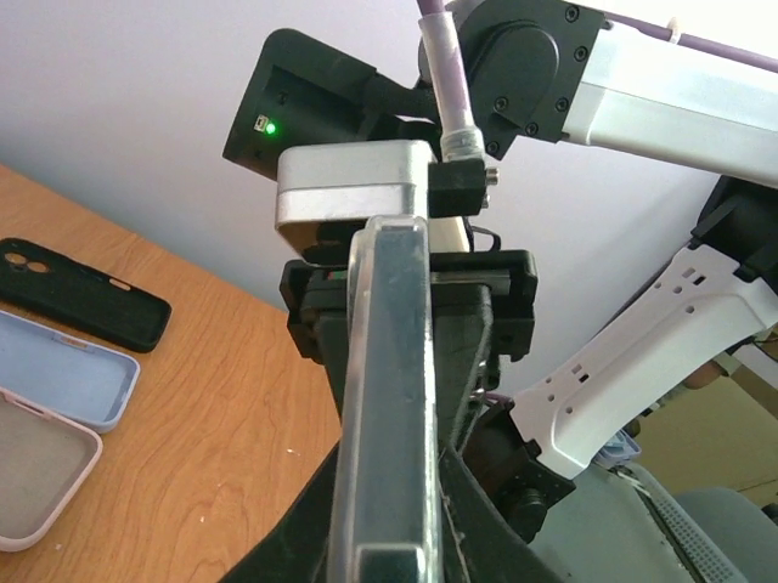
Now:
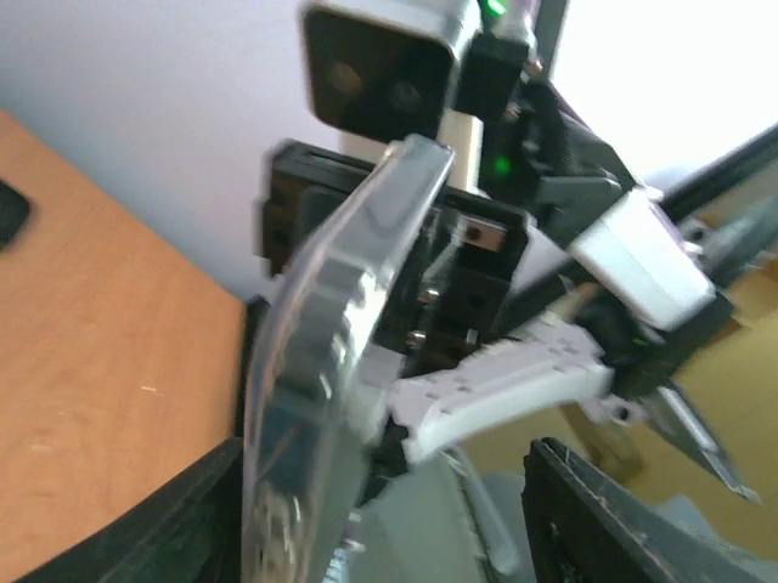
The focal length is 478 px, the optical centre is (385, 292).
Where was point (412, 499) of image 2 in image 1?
[594, 531]
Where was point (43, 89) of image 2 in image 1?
[167, 209]
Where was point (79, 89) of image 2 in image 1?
[192, 200]
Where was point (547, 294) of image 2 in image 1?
hidden
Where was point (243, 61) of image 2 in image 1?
hidden
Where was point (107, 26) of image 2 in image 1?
[202, 141]
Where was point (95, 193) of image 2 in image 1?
[220, 284]
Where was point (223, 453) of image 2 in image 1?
on the gripper
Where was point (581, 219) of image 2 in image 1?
moved
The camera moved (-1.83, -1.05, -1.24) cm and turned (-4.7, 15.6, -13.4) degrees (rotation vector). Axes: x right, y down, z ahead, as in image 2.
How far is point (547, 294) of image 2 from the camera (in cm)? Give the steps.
Match in image 1: hidden, so can't triangulate
Depth ≈ 76.3 cm
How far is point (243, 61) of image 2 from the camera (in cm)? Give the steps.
Match in image 1: hidden, so can't triangulate
Depth ≈ 52.9 cm
